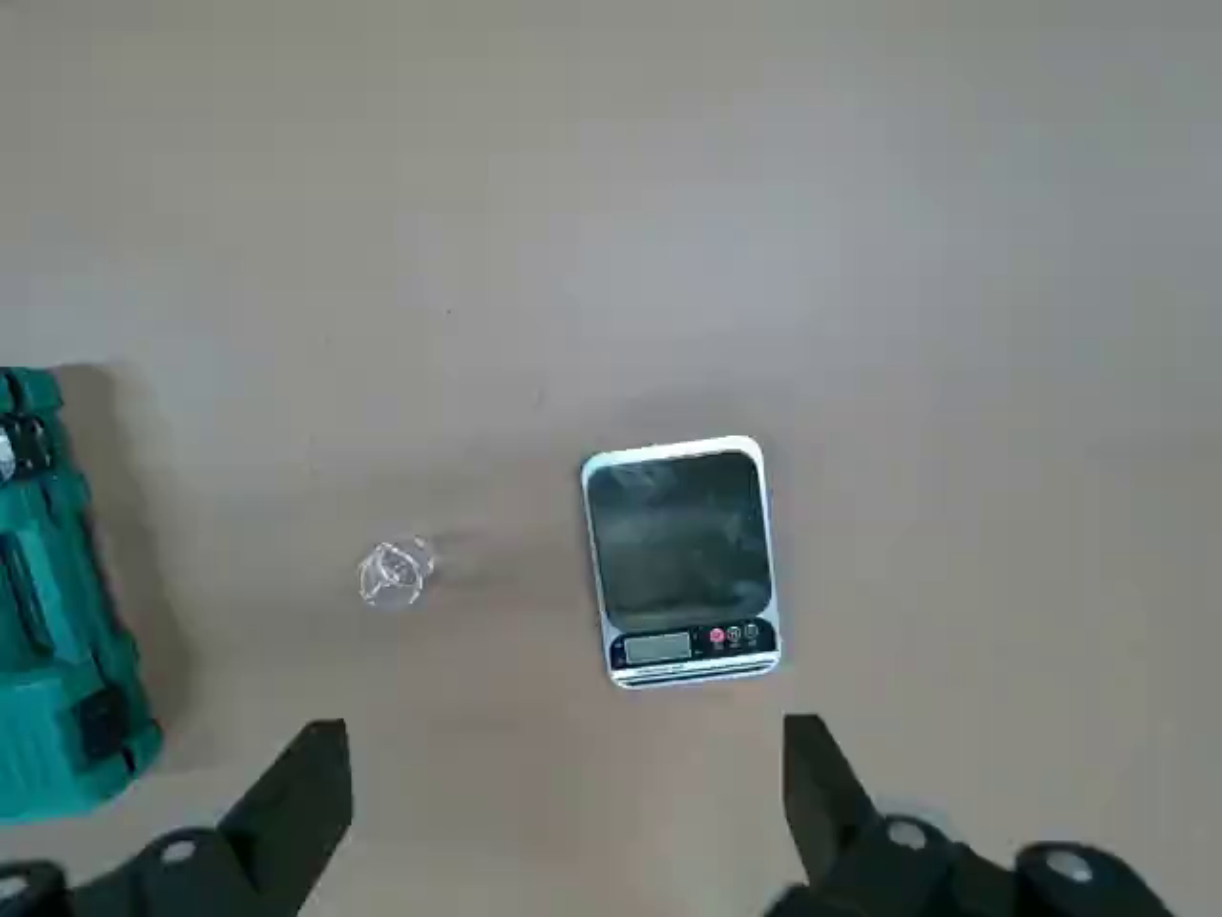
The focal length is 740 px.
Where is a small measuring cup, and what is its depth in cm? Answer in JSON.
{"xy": [394, 572], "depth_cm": 62.2}
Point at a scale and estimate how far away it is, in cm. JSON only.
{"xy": [682, 543], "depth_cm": 59.6}
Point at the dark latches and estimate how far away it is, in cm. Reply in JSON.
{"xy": [104, 723], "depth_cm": 57.7}
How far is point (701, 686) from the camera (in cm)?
63.8
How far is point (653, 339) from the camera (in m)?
0.596
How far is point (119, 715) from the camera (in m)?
0.594
